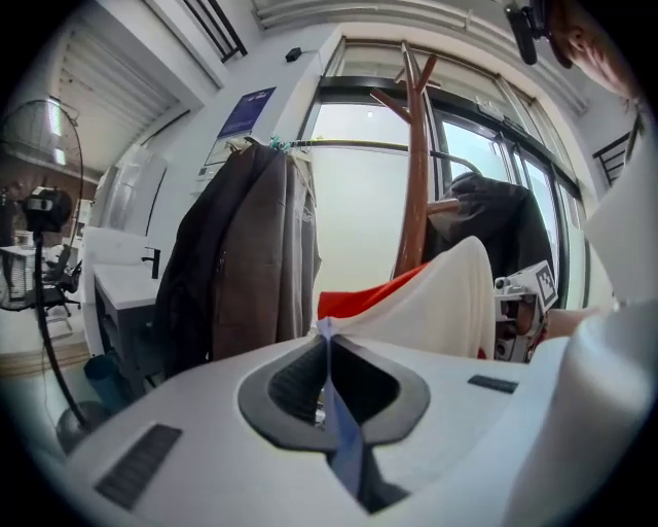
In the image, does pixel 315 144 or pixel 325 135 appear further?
pixel 325 135

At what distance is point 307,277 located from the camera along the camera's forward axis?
660mm

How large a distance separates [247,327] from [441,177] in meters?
1.170

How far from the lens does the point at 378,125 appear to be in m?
0.975

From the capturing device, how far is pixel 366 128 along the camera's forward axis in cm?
98.9

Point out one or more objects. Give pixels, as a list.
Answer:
- cloth [328, 339]

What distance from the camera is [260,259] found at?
0.322 meters

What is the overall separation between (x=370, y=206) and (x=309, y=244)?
1.641 feet

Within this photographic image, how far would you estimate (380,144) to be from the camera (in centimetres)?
50.8

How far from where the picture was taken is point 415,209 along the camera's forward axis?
183 mm

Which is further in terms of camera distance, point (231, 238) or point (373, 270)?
point (373, 270)

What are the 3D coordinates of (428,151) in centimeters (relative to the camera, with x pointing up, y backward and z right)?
(17.6, -19.2, 16.3)

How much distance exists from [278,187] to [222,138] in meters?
0.885

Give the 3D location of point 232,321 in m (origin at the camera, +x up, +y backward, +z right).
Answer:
(-0.127, -0.287, -0.197)

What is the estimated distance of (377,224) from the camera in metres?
0.905

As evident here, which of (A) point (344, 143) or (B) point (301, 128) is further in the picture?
(B) point (301, 128)

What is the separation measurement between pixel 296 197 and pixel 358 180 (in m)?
0.675

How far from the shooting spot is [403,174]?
0.901 m
